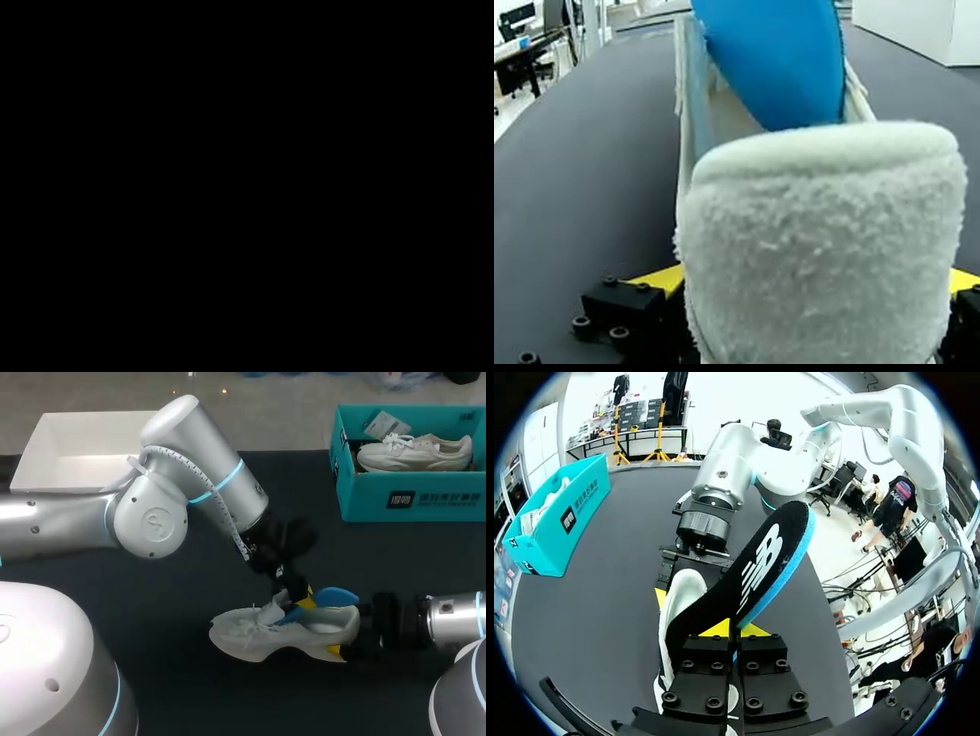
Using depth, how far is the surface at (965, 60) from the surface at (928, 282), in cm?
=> 51.0 cm
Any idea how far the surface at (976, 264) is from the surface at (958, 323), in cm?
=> 9.8 cm
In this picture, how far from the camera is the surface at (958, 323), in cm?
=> 6.5 cm
